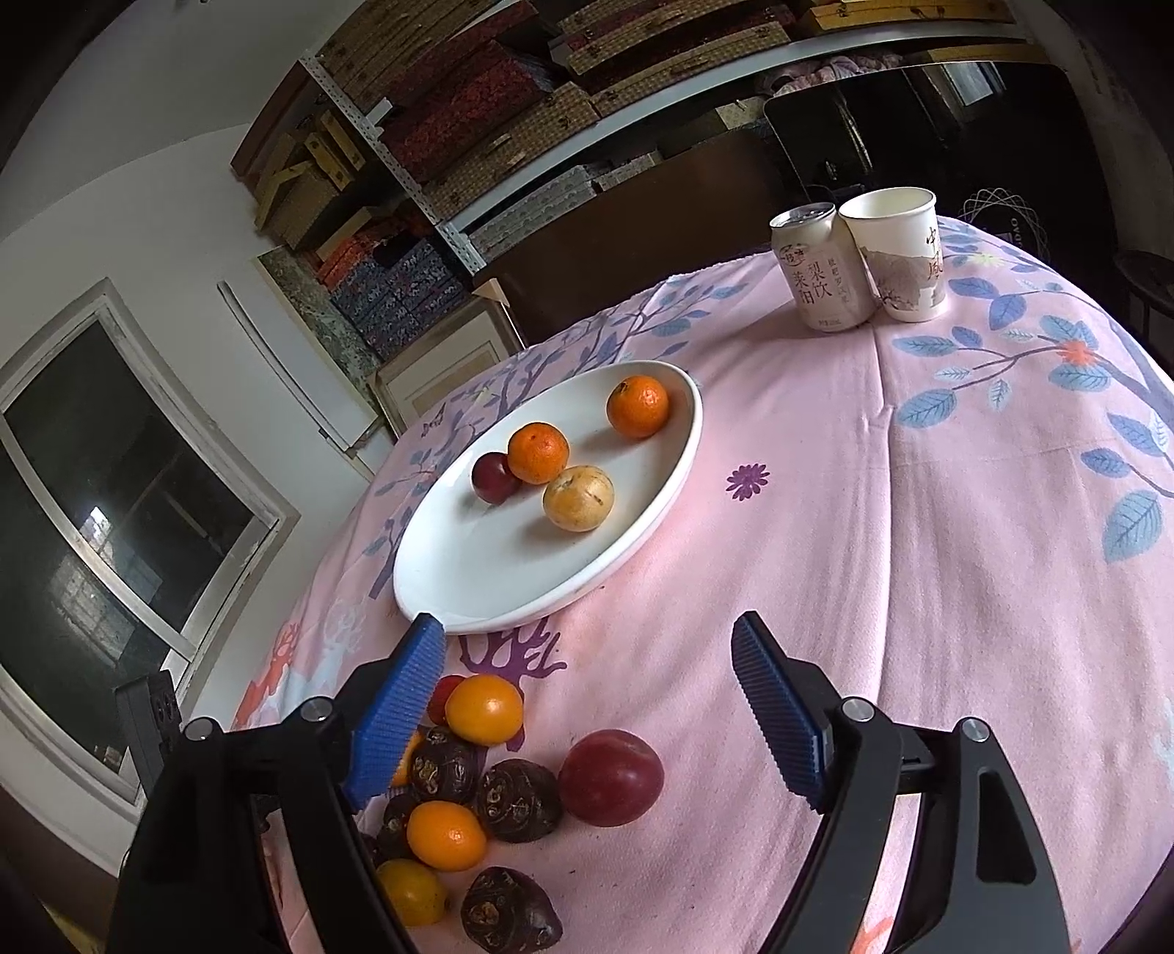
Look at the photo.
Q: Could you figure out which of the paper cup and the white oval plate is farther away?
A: The white oval plate
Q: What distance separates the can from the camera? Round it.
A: About 25 cm
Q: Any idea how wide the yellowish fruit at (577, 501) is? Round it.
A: About 4 cm
